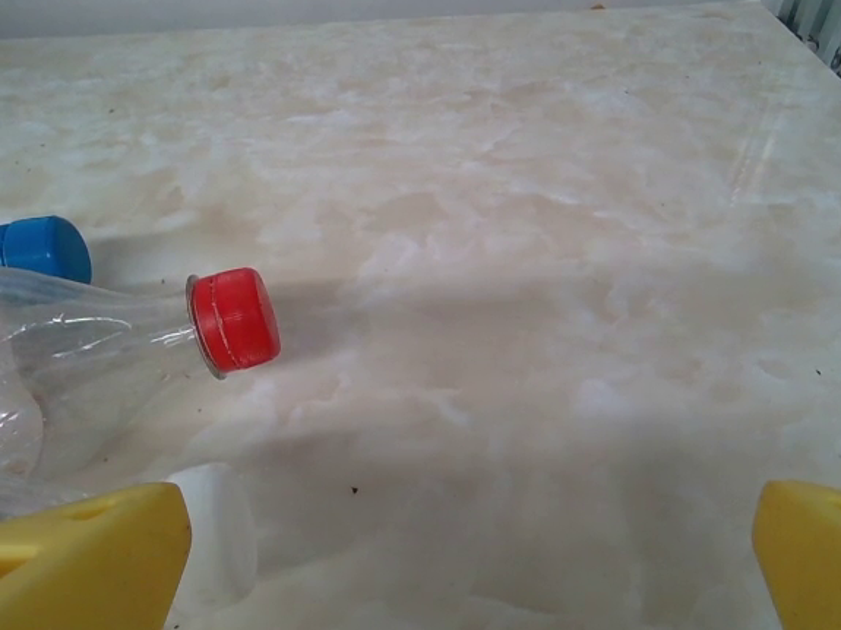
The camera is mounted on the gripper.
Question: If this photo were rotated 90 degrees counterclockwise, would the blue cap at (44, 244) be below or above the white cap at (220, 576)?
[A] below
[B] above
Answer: [A] below

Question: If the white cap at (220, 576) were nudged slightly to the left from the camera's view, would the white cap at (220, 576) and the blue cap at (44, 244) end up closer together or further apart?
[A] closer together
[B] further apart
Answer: [A] closer together

